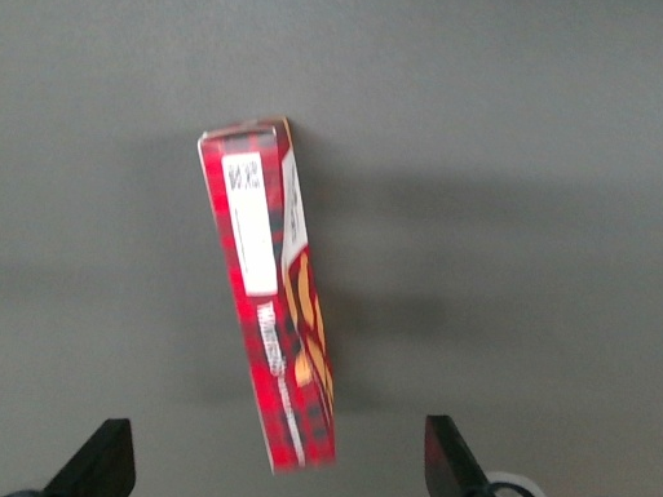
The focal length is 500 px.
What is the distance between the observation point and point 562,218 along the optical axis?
365mm

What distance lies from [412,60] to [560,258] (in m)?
0.180

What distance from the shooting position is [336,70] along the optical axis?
1.085 ft

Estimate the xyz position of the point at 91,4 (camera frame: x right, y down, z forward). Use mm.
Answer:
(-154, -156, 316)

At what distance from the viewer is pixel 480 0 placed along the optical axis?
0.320 metres

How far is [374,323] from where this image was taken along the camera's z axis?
0.389 meters

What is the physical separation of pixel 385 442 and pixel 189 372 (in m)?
0.175

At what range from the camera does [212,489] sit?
0.439m

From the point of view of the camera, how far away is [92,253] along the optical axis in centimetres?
36.8

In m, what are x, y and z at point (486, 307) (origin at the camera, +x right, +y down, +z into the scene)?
(0.118, 0.046, 0.386)

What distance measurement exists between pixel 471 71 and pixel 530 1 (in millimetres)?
53

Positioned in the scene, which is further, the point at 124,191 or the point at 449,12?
the point at 124,191

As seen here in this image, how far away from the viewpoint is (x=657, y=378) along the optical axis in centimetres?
40.8

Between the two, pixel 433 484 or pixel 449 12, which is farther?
pixel 449 12

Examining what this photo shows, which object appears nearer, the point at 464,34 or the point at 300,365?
the point at 300,365

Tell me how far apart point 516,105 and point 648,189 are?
11.4 cm

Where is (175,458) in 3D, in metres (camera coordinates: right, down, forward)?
(-0.137, 0.184, 0.428)

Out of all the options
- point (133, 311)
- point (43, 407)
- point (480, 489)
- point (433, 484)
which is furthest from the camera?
point (43, 407)

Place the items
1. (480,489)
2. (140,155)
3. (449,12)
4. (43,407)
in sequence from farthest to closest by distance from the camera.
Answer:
1. (43,407)
2. (140,155)
3. (449,12)
4. (480,489)

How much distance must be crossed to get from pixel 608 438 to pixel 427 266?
8.85 inches

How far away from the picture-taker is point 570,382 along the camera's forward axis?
1.338 ft

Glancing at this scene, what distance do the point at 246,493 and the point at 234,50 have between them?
0.368 m

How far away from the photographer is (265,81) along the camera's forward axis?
1.090ft
